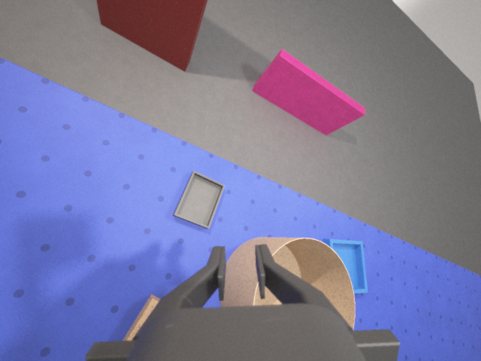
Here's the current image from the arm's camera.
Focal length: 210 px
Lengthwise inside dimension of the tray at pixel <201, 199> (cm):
7.7 cm
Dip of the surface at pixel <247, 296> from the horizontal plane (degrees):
90 deg
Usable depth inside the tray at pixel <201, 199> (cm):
1.0 cm
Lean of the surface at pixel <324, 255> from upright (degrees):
0 deg
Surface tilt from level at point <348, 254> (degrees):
0 deg
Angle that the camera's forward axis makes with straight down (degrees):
29 deg
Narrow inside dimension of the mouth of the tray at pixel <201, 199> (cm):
5.7 cm
